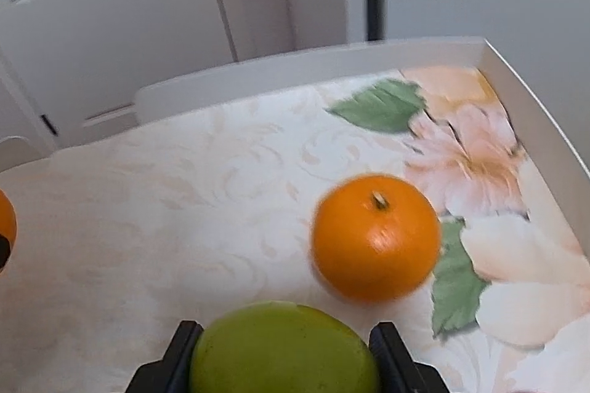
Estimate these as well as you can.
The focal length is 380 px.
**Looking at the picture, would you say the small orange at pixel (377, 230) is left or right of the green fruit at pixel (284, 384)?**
Right.

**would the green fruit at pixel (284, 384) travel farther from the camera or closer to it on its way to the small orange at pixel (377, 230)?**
Farther.

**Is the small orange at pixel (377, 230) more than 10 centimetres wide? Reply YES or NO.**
NO.

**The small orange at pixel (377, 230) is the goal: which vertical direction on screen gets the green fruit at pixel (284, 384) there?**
Up.

